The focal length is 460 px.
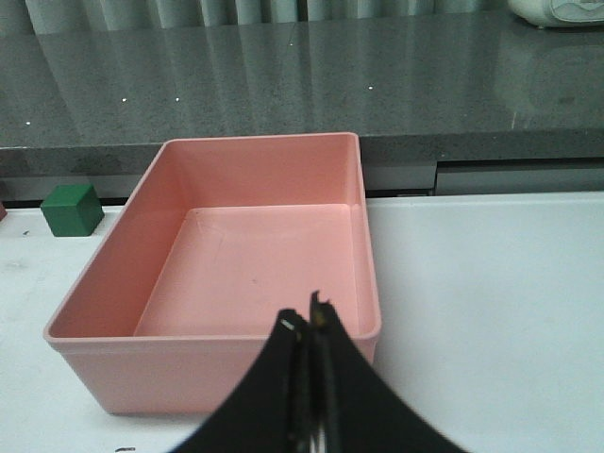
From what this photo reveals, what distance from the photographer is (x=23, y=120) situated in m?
0.692

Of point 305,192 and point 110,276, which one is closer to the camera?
point 110,276

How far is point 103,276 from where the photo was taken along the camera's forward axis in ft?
1.343

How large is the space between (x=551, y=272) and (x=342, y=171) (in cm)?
25.9

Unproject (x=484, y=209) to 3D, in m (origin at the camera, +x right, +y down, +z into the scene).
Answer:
(0.238, -0.008, 0.598)

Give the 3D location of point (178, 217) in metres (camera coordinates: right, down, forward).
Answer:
(-0.153, 0.003, 0.593)

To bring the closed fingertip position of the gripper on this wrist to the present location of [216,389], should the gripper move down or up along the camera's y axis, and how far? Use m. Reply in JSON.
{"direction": "down", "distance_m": 0.102}

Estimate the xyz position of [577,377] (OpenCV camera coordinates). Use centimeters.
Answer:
(23.3, 13.6, 39.2)

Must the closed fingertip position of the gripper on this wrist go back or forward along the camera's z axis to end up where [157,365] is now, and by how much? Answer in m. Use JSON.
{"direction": "forward", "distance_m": 0.225}

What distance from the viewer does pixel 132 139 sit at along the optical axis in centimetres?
61.4

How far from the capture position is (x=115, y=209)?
2.136ft

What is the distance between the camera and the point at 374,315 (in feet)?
1.089

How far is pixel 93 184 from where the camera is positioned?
0.642 m

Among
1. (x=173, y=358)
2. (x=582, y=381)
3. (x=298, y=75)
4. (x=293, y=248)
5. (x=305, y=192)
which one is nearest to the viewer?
(x=173, y=358)

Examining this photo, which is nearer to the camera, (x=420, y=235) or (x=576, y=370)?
(x=576, y=370)

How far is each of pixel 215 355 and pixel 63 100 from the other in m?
0.598

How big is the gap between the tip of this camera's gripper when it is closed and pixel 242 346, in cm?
21.9

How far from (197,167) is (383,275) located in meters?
0.270

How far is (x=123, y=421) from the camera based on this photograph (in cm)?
38.7

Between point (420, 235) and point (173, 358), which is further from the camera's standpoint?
point (420, 235)

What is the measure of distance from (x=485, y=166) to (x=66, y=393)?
0.543 meters

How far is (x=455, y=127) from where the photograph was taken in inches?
22.93

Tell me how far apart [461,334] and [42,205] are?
0.507 metres

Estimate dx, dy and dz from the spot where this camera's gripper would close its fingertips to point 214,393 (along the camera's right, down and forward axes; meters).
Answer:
(-0.068, 0.106, 0.246)

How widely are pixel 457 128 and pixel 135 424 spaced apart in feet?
1.563

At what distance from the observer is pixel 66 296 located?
36.4cm

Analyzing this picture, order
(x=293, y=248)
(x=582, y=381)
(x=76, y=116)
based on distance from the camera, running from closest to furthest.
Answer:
1. (x=582, y=381)
2. (x=293, y=248)
3. (x=76, y=116)
